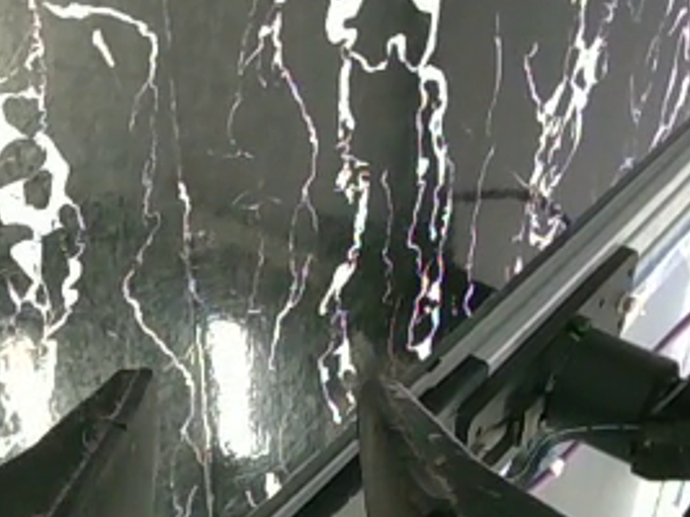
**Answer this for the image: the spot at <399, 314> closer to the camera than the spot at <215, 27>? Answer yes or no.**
No.

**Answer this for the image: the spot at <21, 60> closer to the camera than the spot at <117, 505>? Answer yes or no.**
No.

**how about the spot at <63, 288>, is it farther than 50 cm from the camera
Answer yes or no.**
No.

